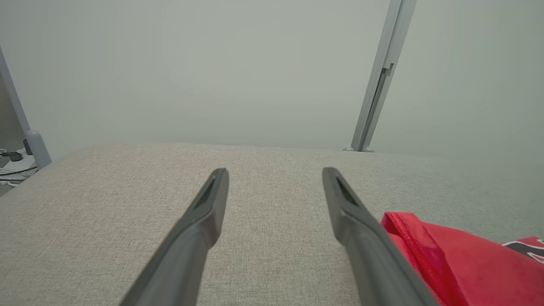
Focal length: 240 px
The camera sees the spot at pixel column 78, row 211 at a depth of 10.1 inches.
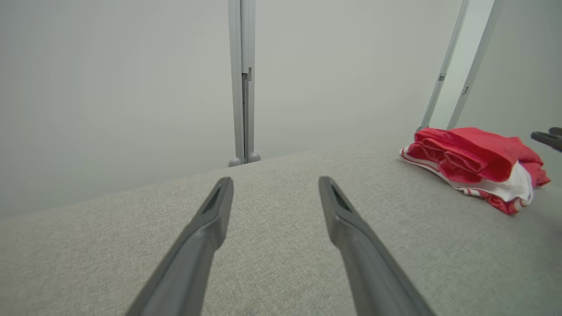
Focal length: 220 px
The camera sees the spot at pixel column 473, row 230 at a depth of 10.1 inches.
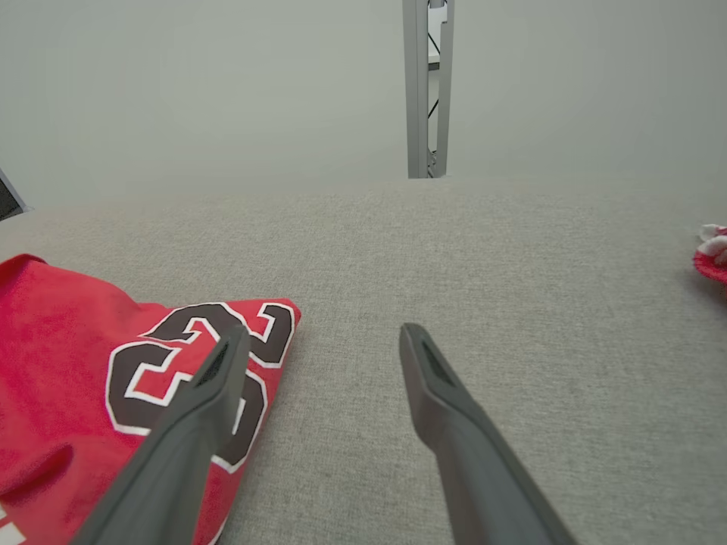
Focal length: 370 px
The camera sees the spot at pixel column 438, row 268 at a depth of 10.1 inches.
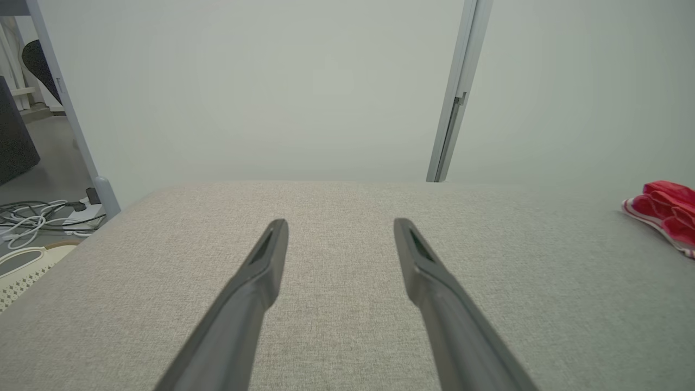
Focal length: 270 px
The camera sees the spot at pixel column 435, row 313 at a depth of 2.8 inches.
